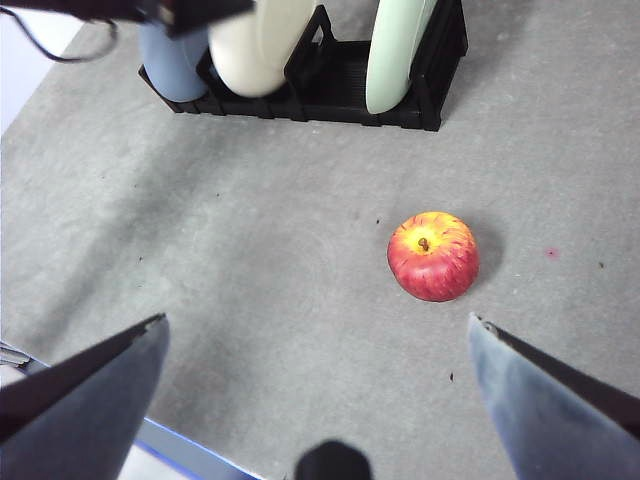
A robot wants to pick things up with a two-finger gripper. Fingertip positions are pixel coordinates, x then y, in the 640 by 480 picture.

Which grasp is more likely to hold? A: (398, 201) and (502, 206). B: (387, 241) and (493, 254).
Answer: B

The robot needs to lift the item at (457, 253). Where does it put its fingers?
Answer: [[384, 280], [486, 240]]

